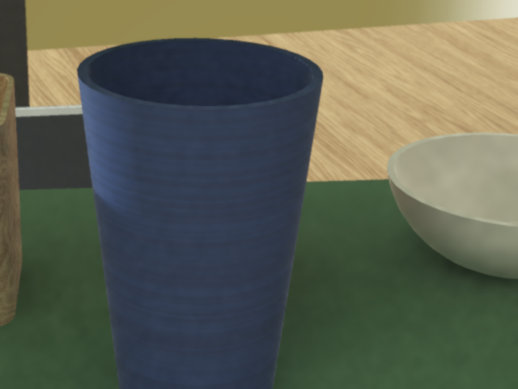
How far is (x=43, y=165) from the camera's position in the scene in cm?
136.0

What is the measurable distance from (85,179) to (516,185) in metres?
0.895

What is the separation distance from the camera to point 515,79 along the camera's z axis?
5.413 metres

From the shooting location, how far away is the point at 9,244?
1.405 ft

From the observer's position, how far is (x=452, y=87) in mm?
5268

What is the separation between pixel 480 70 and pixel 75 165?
437.9cm

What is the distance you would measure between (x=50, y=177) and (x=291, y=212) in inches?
40.63

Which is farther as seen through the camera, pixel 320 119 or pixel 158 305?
pixel 320 119

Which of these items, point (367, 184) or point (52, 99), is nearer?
point (367, 184)

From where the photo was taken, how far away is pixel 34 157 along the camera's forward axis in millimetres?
1356

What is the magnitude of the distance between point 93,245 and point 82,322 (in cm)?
6.6

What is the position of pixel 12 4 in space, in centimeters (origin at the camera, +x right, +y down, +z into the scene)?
(-64.8, -49.9, 316.6)

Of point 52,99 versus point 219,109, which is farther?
point 52,99

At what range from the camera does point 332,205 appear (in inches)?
21.59

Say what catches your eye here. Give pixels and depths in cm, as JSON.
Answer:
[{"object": "cup", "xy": [198, 203], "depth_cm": 34.3}]

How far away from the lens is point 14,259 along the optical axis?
0.447 metres

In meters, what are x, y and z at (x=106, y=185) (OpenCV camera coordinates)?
(-0.045, -0.003, 0.354)

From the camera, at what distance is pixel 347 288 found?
47.2 cm
